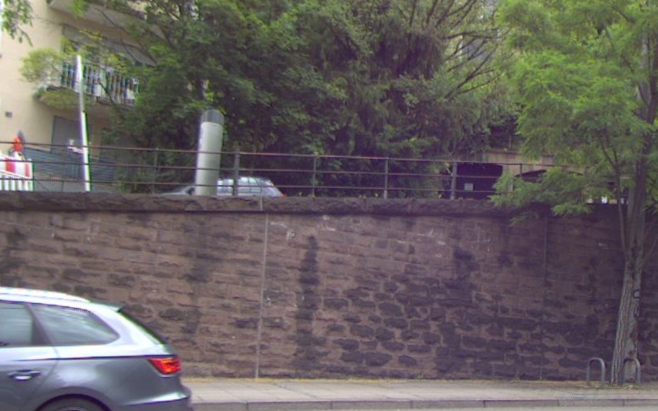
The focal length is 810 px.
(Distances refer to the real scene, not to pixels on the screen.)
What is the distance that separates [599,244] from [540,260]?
146 centimetres

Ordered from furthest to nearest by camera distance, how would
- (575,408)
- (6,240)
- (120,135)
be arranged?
(120,135)
(6,240)
(575,408)

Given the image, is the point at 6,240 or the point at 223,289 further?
the point at 223,289

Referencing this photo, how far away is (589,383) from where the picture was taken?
13.6 meters

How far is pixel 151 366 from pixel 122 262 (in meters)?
8.19

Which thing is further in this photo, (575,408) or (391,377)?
(391,377)

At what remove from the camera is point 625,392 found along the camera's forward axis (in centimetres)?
1187

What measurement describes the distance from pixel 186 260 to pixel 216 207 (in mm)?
1111

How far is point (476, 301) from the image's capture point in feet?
53.0

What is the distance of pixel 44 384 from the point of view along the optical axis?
253 inches

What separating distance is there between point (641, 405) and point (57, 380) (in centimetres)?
818

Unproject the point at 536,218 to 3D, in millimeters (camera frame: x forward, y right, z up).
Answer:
(16878, 4393, -242)

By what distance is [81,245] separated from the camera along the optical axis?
47.7 ft

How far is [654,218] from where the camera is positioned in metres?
14.5

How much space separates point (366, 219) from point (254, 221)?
219 cm

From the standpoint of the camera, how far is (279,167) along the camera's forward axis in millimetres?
25523

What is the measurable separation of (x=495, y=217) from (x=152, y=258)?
6838mm

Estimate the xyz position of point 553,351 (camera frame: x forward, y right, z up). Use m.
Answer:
(16.13, 4.63, -2.86)

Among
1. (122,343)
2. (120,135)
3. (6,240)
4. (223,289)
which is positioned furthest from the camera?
(120,135)

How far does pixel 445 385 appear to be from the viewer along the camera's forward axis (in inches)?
496

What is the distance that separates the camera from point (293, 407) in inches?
410

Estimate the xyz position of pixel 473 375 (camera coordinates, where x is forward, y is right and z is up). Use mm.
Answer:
(15071, 2760, -3113)

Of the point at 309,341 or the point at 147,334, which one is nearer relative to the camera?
the point at 147,334
